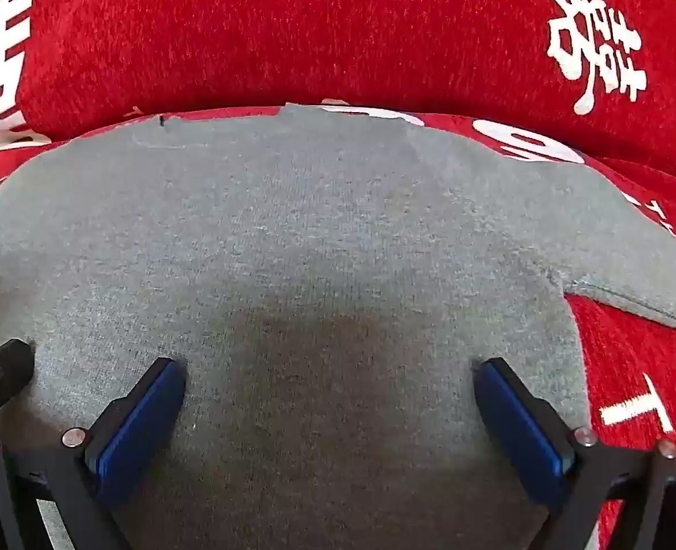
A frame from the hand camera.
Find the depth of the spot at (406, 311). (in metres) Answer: 0.13 metres
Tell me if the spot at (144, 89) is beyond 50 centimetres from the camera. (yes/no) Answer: no
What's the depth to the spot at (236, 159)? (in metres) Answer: 0.22 metres
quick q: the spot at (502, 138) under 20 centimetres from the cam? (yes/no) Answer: no
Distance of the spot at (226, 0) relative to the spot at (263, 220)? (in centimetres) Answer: 26 centimetres
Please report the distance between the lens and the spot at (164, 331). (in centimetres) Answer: 12 centimetres
